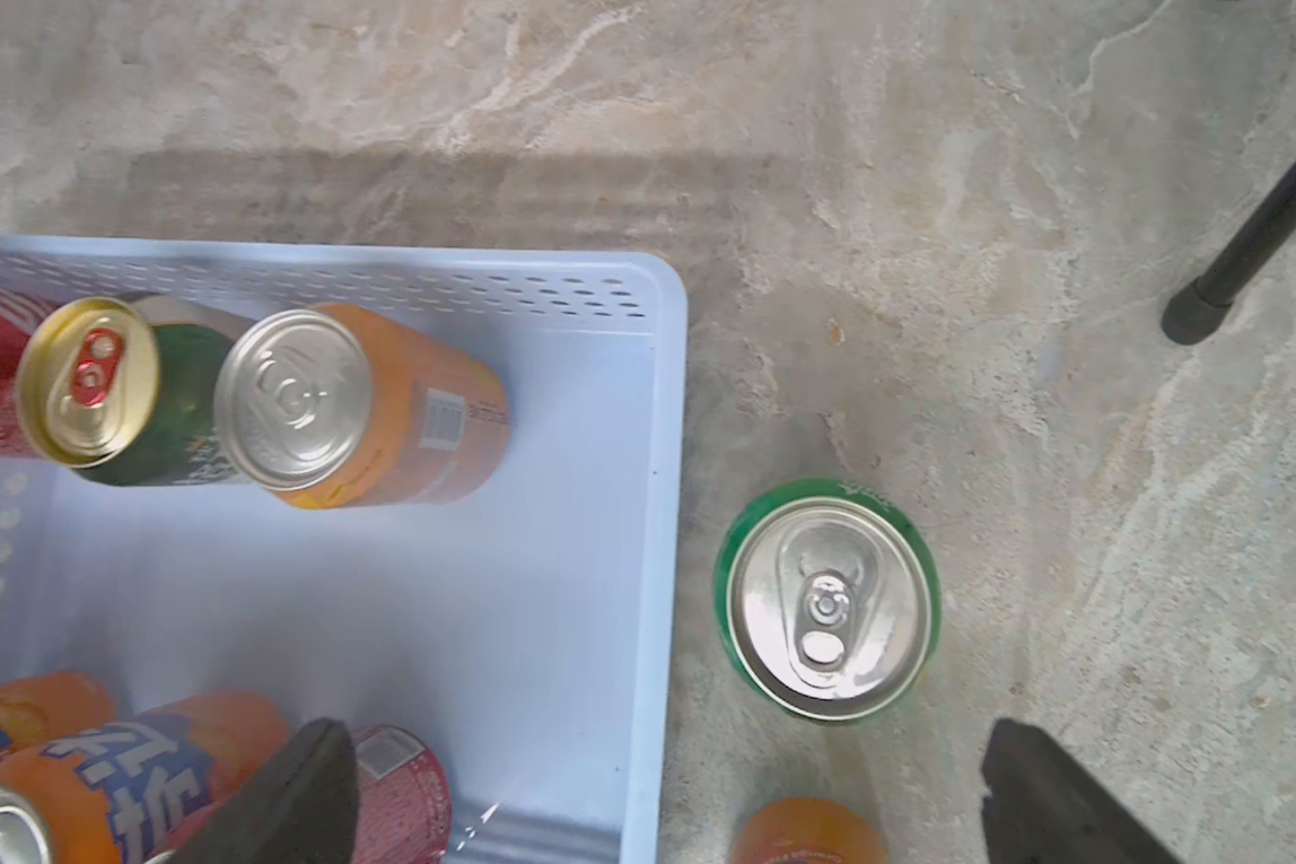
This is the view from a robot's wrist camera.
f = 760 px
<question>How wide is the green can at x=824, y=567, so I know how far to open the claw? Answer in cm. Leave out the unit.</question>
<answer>6.1</answer>
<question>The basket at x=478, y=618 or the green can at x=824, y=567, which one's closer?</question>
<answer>green can</answer>
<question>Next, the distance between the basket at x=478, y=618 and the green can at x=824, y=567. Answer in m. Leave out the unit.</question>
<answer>0.186</answer>
